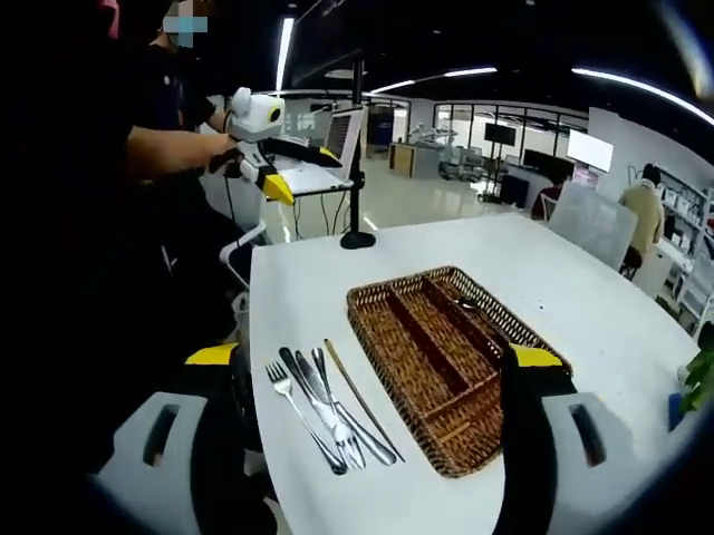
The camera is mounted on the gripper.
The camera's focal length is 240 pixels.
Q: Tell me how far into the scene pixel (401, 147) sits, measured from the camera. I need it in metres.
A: Its depth is about 5.033 metres.
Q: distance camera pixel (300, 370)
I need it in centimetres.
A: Approximately 30.7 centimetres.
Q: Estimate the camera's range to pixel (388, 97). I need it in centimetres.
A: Somewhere near 565.2 centimetres.
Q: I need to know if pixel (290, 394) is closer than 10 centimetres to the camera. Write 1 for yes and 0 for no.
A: 0
